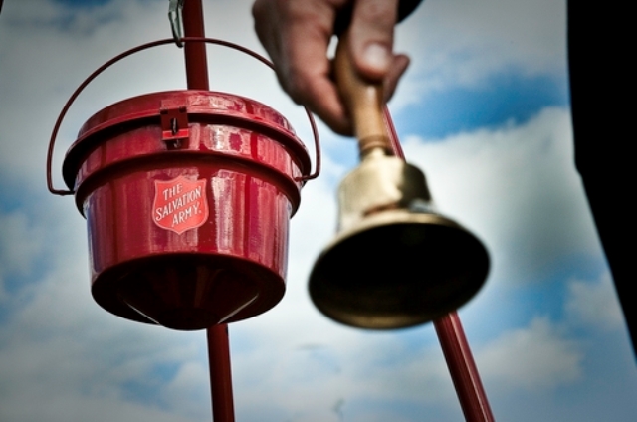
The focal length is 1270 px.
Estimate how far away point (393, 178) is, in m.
0.690
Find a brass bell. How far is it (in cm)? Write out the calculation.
Location: (390, 234)
Endpoints: (342, 41), (412, 325)
Span in the image = √((412 − 342)² + (325 − 41)²) = 292 px
Real span ≈ 16.5 cm
Depth = focal length × real span / span in the image = 1270 × 16.5 / 292 = 71.8 cm
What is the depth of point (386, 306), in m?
0.724
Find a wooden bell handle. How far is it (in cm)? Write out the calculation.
Location: (361, 103)
Endpoints: (338, 40), (388, 154)
Span in the image = √((388 − 338)² + (154 − 40)²) = 124 px
Real span ≈ 6.9 cm
Depth = focal length × real span / span in the image = 1270 × 6.9 / 124 = 70.7 cm
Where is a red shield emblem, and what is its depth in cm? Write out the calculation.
Location: (180, 204)
Endpoints: (152, 218), (205, 191)
Span in the image = √((205 − 152)² + (218 − 191)²) = 59 px
Real span ≈ 6.7 cm
Depth = focal length × real span / span in the image = 1270 × 6.7 / 59 = 144.2 cm
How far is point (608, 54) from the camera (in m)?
0.654
